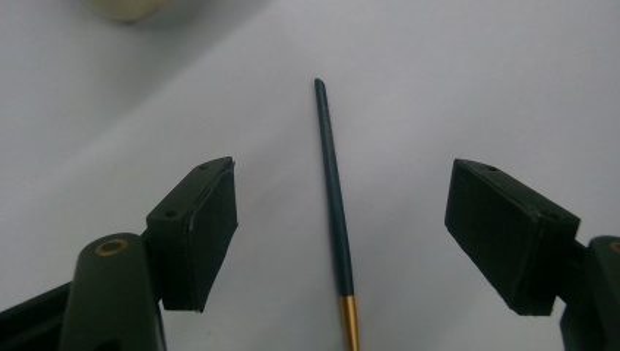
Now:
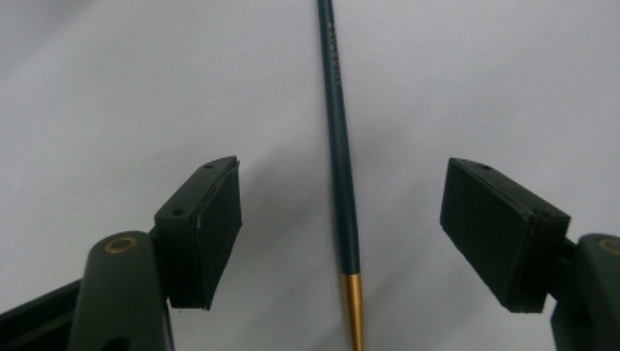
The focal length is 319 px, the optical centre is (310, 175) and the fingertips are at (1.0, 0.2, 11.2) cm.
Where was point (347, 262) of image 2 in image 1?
[343, 283]
